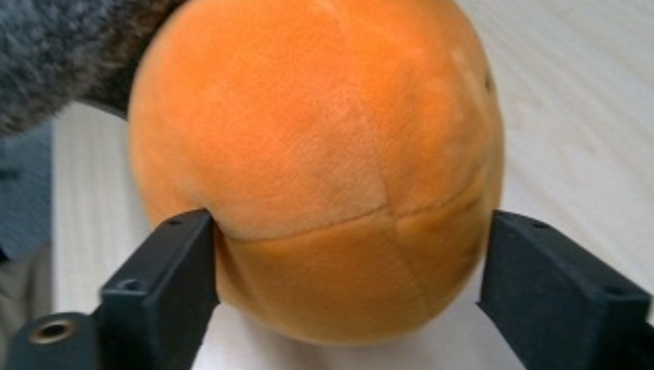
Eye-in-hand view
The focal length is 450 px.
### How far is the point at (161, 231) from where the picture was taken? Use centimeters.
Approx. 8.3 centimetres.

### Quick sanity check: the point at (194, 157) more than 4 centimetres out from the camera? Yes or no?
Yes.

### which is deeper the point at (445, 288) or the point at (609, 278)
The point at (445, 288).

### Say whether the point at (167, 1) is located less than 16 centimetres from the camera that shot this. Yes or no?
Yes.

### Measure the straight-line distance from the point at (167, 1) to the point at (194, 157). Use centimeters.
Approx. 5.1 centimetres.

### Checking: how far is the point at (550, 181) from my camera right now? Use centimeters.
Approx. 21.4 centimetres.

### Depth reading at the point at (251, 251)? Use centimeters.
Approx. 8.8 centimetres.

